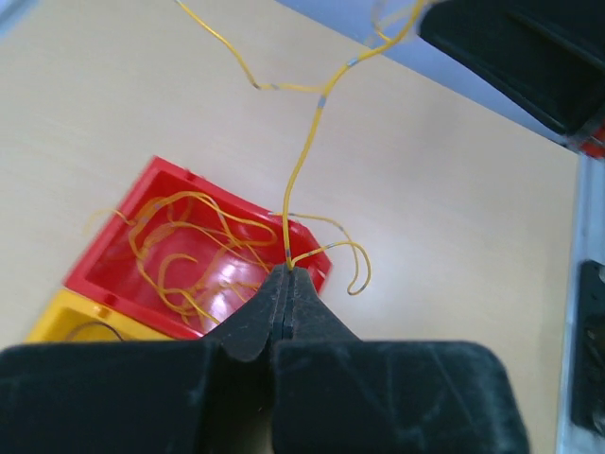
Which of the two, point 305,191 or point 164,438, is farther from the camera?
point 305,191

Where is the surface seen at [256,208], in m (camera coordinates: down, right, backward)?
(-0.020, -0.040, -0.309)

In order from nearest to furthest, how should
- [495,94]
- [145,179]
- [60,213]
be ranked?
[145,179] → [60,213] → [495,94]

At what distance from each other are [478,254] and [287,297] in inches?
15.48

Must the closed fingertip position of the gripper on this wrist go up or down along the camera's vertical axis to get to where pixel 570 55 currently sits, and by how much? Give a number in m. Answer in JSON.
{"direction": "up", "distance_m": 0.080}

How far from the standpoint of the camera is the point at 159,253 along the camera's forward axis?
0.347 m

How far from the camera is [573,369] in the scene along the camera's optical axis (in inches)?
16.13

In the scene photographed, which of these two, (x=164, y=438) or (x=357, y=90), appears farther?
(x=357, y=90)

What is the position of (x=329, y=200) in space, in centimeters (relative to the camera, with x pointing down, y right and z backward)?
(-3.6, 2.7, -41.5)

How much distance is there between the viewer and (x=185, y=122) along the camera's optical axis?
40.5 cm

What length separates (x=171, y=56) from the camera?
42.9 cm

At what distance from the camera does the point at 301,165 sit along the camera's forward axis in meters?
0.414

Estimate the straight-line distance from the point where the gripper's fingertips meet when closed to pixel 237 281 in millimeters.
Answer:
220

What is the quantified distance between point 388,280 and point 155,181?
0.251 m

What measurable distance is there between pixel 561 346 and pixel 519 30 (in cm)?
41.3

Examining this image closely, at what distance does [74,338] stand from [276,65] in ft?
1.210

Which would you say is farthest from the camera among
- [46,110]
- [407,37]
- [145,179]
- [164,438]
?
[407,37]

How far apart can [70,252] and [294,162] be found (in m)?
0.240

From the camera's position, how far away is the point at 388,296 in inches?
15.47

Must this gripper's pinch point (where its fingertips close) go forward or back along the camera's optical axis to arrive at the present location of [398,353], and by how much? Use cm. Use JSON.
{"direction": "back", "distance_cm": 11.6}

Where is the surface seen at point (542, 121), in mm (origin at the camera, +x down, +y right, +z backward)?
(-43, 92, -142)

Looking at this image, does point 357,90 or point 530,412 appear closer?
point 530,412

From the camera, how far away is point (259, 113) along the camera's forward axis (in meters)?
0.431

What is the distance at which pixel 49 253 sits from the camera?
329 mm

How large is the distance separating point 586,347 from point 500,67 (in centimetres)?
41.0

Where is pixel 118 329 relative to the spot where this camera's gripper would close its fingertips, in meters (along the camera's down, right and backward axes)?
(0.051, -0.123, -0.104)

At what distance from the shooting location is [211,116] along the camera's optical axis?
0.415 meters
